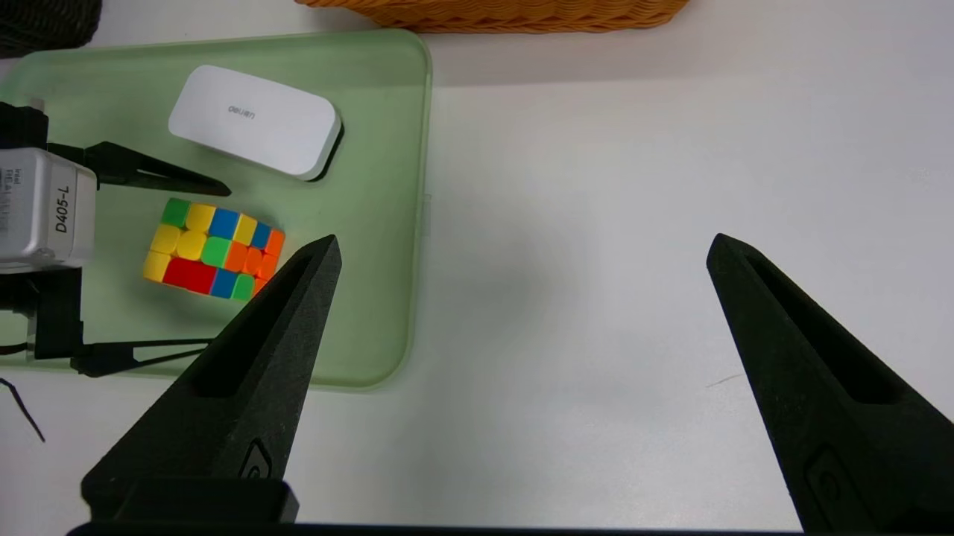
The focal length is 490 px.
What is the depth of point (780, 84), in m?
0.325
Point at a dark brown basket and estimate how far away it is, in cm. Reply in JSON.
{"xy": [45, 24], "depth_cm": 39.0}
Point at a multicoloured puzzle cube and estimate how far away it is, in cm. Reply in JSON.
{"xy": [217, 248], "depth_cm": 29.9}
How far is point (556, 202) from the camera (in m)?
0.332
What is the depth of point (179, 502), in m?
0.053
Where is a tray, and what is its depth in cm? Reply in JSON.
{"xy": [107, 88], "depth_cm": 41.0}
